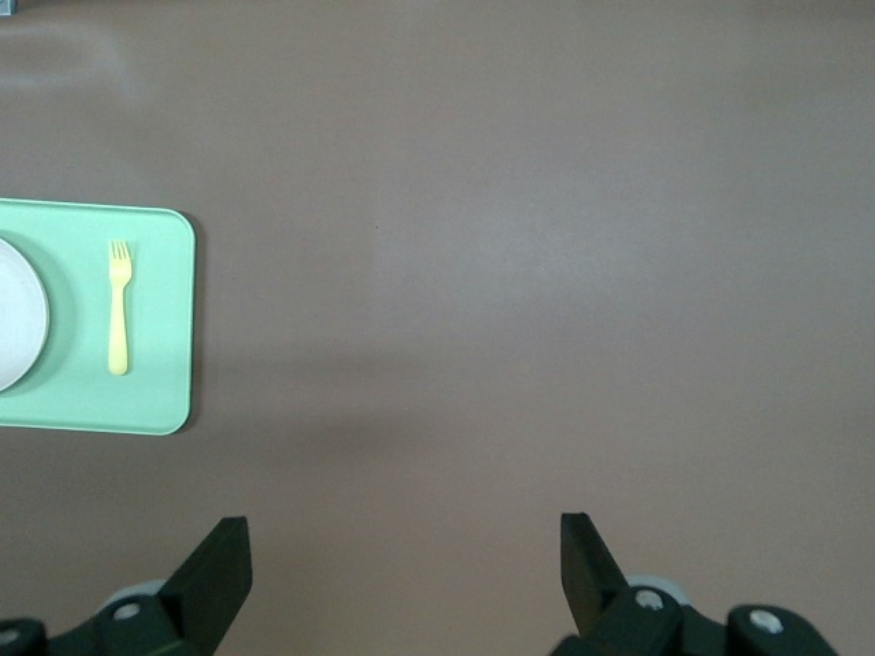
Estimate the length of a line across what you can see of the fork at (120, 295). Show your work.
Real size ≈ 15.8 cm
Edge pixels: (119, 375), (121, 241)
Size in pixels = √((121 - 119)² + (375 - 241)²) = 134 px
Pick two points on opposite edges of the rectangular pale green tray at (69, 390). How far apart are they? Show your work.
Real size ≈ 26.6 cm
Edge pixels: (91, 429), (98, 205)
Size in pixels = √((98 - 91)² + (429 - 205)²) = 224 px
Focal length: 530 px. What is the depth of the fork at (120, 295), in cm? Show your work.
Depth = focal length · real size / size in pixels = 530 · 15.8 / 134 = 62.5 cm
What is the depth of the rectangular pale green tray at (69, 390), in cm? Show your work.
Depth = focal length · real size / size in pixels = 530 · 26.6 / 224 = 62.9 cm
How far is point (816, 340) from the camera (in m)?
0.62
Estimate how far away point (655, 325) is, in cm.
62.1
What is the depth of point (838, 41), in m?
0.60
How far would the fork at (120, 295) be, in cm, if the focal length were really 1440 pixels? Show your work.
Depth = focal length · real size / size in pixels = 1440 · 15.8 / 134 = 169.8 cm
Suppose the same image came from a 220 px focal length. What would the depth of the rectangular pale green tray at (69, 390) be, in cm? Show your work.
Depth = focal length · real size / size in pixels = 220 · 26.6 / 224 = 26.1 cm
